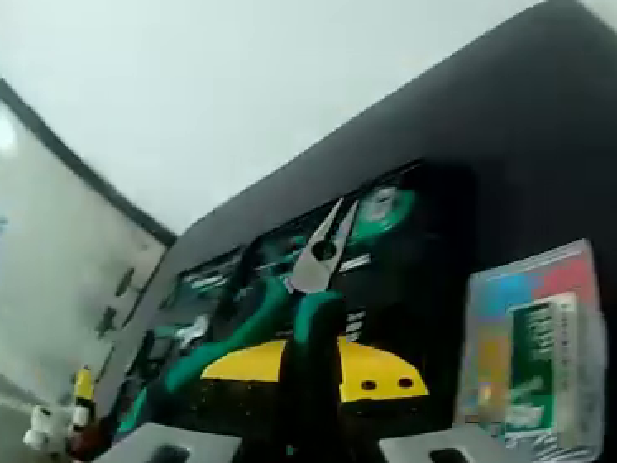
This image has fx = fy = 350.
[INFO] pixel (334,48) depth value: 19.0in
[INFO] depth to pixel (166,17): 19.8in
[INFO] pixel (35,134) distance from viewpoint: 35.6in
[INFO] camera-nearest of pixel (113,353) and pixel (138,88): Pixel (138,88)
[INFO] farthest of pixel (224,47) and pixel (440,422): Pixel (224,47)
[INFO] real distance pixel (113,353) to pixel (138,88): 29.2in
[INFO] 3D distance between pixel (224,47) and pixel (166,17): 5.1in
